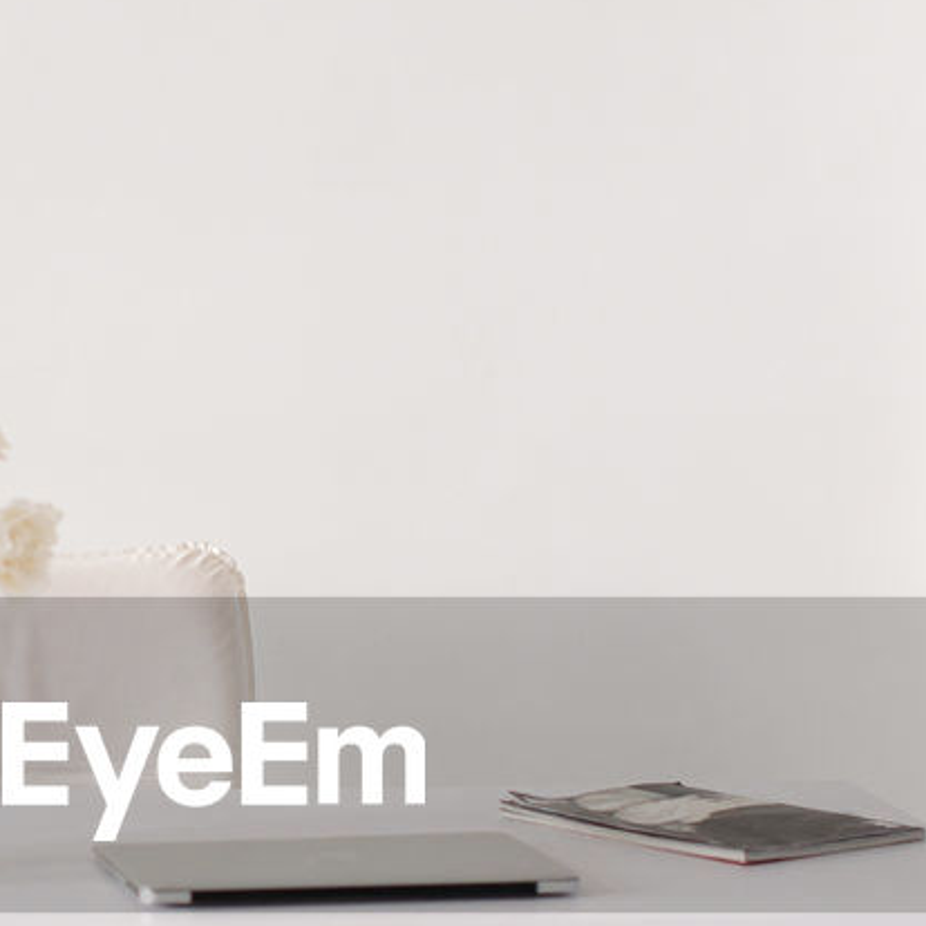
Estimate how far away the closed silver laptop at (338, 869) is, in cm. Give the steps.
Edge pixels: (107, 875), (560, 866)
Real size ≈ 37.3 cm
Size in the image = √((560 - 107)² + (875 - 866)²) = 453 px
Focal length ≈ 2890 px
Depth = focal length · real size / size in the image = 2890 · 37.3 / 453 = 238.0 cm
